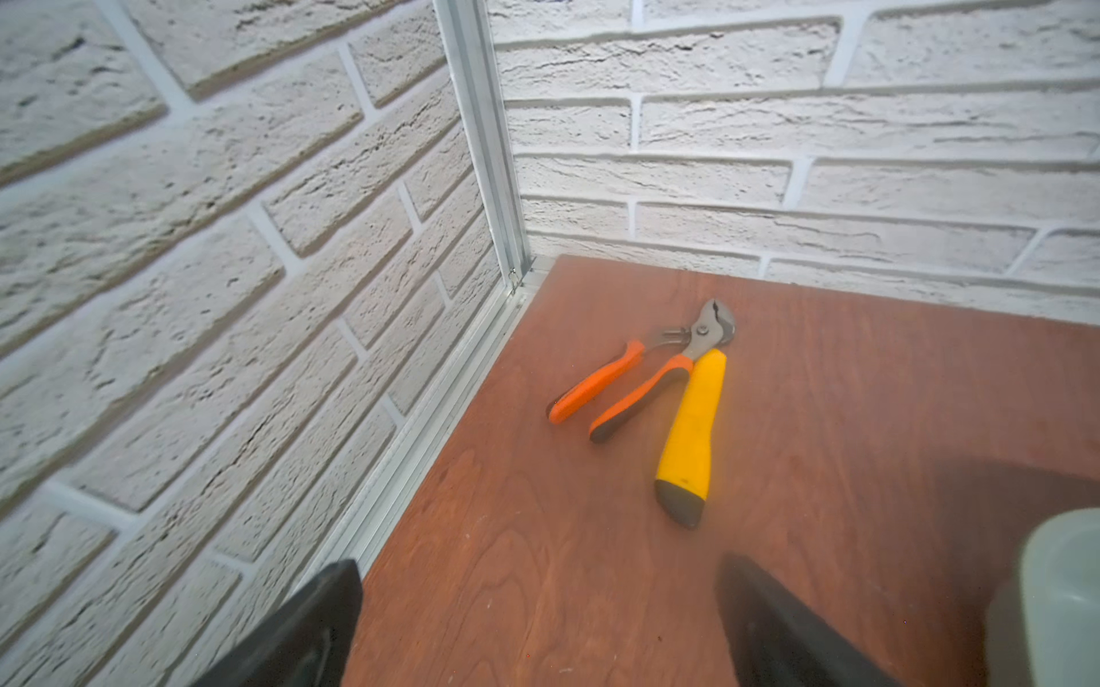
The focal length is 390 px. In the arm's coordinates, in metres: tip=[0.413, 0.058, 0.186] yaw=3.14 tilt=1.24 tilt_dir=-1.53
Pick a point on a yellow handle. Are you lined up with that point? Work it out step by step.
Yellow handle: pixel (692, 428)
Where the gripper would land if lowered straight down: (590, 673)
Gap right in the picture ≈ 0.092 m
Gap up in the picture ≈ 0.135 m
Picture right, in the arm's axes = (cos(yaw), sin(yaw)) = (cos(3.14), sin(3.14)) = (-1.000, 0.002)
Picture up, in the arm's axes = (-sin(yaw), cos(yaw)) = (-0.002, -1.000)
Move = gap right × picture right + gap up × picture up = 0.092 × (-1.000, 0.002) + 0.135 × (-0.002, -1.000) = (-0.092, -0.135) m
New position = tip + move = (0.413, 0.058) + (-0.092, -0.135) = (0.321, -0.077) m
Length of the move = √((-0.092)² + (-0.135)²) = 0.163 m
Lined up (within 0.02 m)? 0.163 ≥ 0.02, so no
